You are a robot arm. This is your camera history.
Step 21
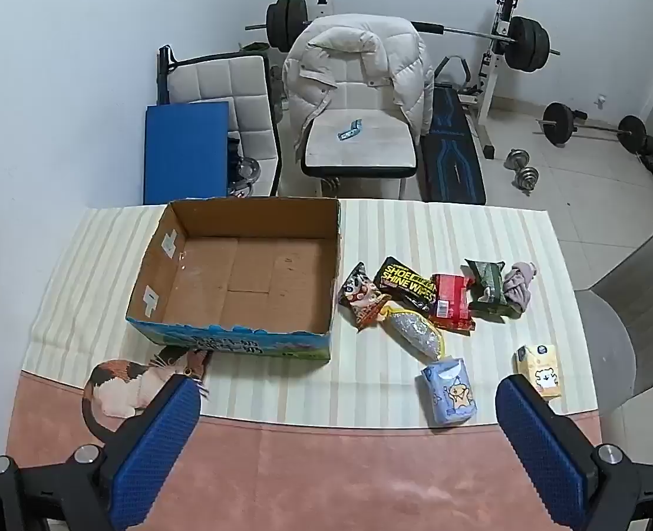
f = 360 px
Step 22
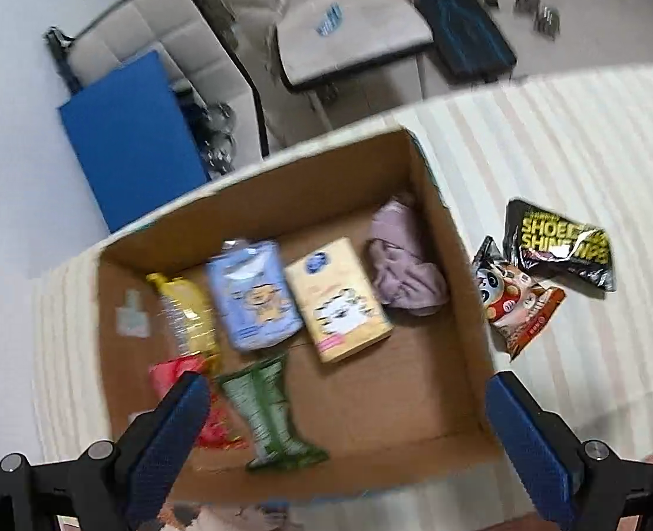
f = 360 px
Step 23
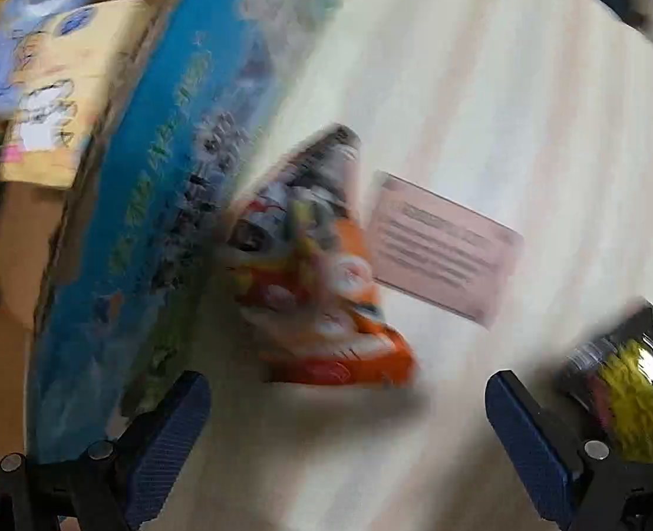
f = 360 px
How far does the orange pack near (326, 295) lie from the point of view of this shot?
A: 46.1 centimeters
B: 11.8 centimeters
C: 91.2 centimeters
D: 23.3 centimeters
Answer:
B
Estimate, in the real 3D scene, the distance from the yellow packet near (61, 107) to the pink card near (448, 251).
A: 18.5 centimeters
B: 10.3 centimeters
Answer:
A
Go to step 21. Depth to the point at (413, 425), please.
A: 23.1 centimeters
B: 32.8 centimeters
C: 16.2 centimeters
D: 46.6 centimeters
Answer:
D
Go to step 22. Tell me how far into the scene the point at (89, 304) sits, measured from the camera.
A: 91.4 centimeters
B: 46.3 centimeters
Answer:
B
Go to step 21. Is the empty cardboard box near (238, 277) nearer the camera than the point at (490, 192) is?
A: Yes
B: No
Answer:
A
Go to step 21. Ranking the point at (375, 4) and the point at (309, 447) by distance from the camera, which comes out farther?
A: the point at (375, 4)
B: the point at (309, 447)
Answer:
A
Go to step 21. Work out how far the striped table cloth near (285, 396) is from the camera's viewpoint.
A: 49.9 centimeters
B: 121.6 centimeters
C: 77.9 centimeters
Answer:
A
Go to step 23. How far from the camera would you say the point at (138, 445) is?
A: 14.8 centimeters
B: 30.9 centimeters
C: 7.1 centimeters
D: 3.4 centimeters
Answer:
C
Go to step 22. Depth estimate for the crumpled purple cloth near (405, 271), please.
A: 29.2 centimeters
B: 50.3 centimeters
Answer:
A
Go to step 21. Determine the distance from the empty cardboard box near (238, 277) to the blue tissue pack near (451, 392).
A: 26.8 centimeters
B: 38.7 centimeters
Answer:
B
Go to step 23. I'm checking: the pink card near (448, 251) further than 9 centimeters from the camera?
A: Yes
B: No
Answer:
A
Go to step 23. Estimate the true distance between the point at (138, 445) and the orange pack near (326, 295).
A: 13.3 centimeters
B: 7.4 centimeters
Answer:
B
